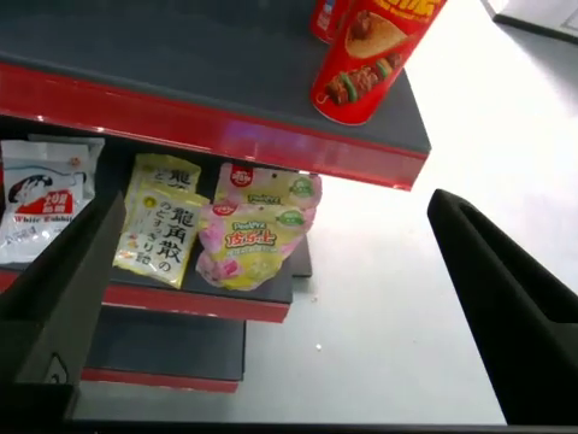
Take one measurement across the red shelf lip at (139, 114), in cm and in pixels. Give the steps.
True size ≈ 4.0 cm
Endpoints: (135, 139), (144, 94)
Size in the image = sqrt((144 - 135)^2 + (139 - 94)^2) = 46 px
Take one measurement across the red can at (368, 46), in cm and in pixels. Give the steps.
True size ≈ 6.0 cm
Endpoints: (341, 29), (401, 68)
Size in the image = sqrt((401 - 341)^2 + (68 - 29)^2) = 72 px
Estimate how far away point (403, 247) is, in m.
1.539
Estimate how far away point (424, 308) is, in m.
1.443
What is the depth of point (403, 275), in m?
1.480
